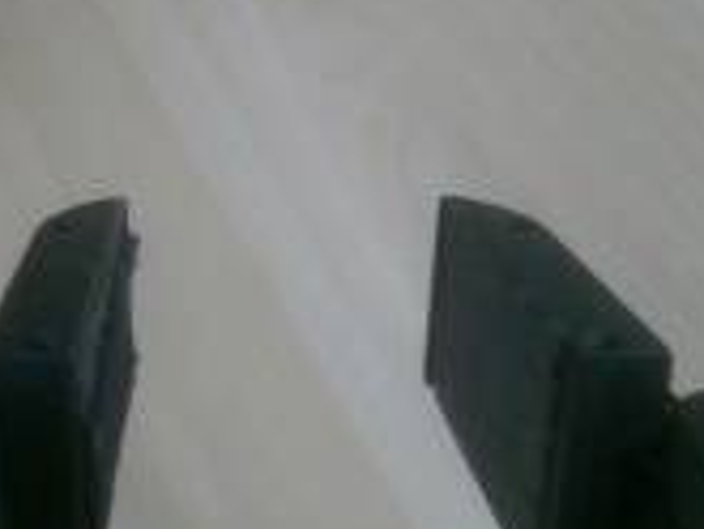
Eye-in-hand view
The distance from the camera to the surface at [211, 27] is 31.4 cm.
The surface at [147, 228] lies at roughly 28.7 cm from the camera.
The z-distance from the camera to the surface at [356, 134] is 30.2 cm.
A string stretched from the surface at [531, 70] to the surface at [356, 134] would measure 6.1 cm.
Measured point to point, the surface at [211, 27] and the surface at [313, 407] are 13.5 cm apart.
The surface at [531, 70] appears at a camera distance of 31.2 cm.
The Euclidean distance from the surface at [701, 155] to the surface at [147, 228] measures 17.3 cm.
